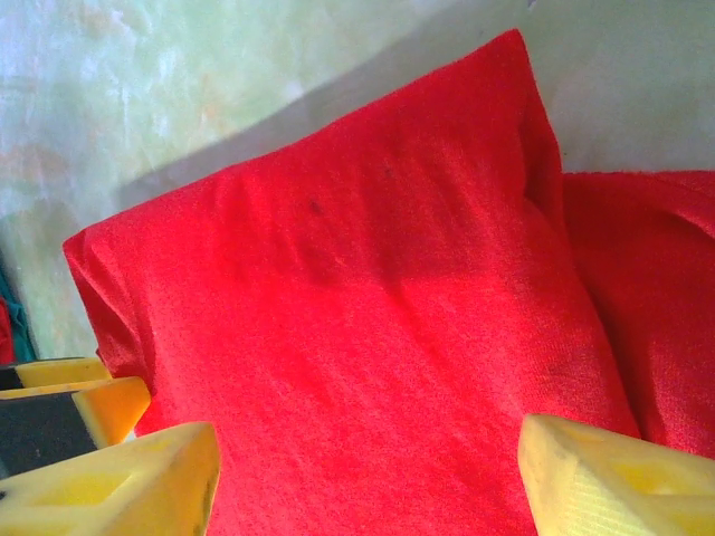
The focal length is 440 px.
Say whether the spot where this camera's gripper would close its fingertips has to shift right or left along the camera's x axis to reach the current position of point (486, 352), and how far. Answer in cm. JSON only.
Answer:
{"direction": "right", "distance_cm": 2.9}

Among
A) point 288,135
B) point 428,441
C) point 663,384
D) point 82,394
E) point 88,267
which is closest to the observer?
point 663,384

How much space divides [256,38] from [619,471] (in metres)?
0.167

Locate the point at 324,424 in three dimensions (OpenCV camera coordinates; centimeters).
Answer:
(-1.2, 5.3, 14.6)

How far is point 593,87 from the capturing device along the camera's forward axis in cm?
9.9

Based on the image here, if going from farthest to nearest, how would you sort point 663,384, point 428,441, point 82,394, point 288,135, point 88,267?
point 88,267
point 82,394
point 288,135
point 428,441
point 663,384

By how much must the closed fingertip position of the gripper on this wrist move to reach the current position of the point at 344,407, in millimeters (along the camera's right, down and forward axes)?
(-7, 8, 47)

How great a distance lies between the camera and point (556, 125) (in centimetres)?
10.6

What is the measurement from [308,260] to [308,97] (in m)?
0.059

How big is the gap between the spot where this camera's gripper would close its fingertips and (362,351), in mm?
39

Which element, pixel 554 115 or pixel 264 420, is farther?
pixel 264 420

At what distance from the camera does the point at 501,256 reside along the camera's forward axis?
0.097 meters

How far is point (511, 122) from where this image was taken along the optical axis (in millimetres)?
95

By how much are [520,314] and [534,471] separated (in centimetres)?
3.2

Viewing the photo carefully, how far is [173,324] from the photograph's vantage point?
18.6 cm

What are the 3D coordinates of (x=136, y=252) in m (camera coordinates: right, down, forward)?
(-0.099, -0.007, 0.192)

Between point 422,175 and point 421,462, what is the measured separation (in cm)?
8.2

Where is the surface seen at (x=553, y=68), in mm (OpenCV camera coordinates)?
(46, -48, 103)

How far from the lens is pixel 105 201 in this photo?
10.22 inches

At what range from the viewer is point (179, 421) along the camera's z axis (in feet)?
0.668

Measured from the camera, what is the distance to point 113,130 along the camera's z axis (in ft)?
0.771

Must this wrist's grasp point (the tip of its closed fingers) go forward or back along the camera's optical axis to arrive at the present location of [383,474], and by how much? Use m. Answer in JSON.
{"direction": "forward", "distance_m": 0.043}

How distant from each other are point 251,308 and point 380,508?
7.9cm

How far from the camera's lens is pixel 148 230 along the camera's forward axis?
7.19 inches

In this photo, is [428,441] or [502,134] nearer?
[502,134]

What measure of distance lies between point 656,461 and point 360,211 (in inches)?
3.25

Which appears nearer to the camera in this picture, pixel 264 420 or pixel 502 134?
pixel 502 134
